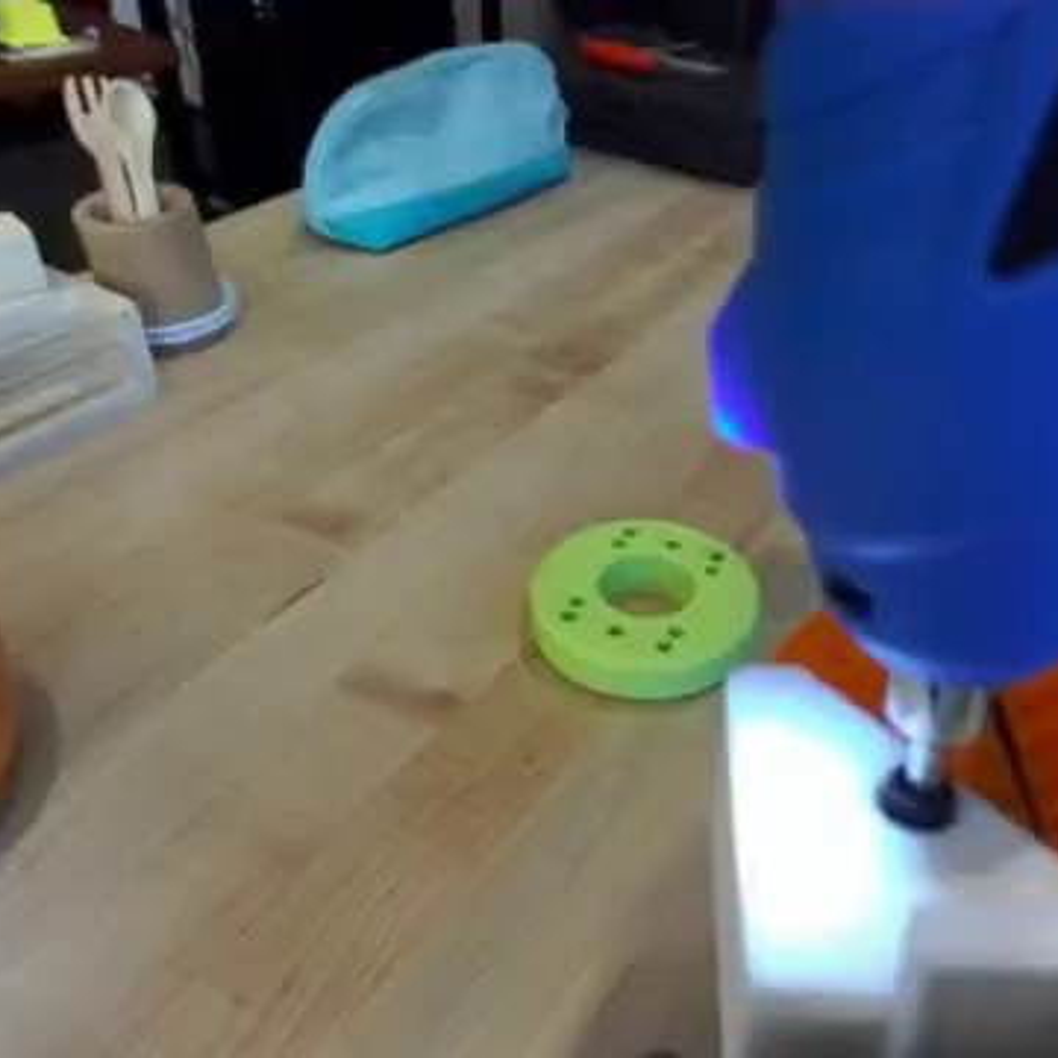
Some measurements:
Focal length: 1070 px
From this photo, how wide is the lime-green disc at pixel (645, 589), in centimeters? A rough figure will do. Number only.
9
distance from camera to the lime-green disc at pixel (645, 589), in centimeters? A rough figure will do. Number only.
43
